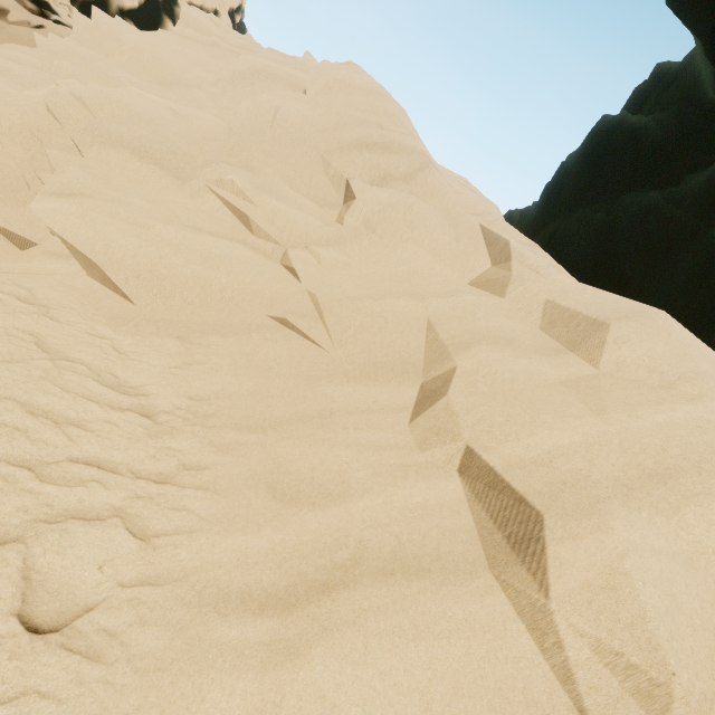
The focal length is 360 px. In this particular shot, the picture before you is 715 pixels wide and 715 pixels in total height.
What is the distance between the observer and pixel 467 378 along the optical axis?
118 inches

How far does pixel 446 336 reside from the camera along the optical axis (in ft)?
11.4

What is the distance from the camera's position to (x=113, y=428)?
2.56 metres

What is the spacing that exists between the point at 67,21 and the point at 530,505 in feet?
95.3

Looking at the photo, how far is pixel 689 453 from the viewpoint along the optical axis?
2.08 meters

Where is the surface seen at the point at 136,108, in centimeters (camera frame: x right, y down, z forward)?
(-284, -320, 461)

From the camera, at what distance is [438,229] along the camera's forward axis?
14.7 ft

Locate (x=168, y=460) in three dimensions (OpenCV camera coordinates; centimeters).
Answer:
(-137, 75, 258)

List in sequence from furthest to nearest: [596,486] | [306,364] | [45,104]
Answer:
[45,104] → [306,364] → [596,486]

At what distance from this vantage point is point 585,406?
2.56 m

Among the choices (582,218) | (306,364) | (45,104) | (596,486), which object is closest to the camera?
(596,486)

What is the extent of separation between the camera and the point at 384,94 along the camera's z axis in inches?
225

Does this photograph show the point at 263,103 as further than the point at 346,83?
No

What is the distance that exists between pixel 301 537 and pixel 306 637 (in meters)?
0.54

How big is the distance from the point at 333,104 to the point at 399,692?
654 cm

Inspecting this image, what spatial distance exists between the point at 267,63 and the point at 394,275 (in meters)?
5.33

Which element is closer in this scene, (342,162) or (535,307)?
(535,307)

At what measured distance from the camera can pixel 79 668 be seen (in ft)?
5.17

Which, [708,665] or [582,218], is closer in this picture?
[708,665]

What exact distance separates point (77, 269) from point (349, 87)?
4.60 m

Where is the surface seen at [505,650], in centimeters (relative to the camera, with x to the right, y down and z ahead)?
(70, 138, 169)

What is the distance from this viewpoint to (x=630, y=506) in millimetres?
1897

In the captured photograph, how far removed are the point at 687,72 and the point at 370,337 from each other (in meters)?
16.1
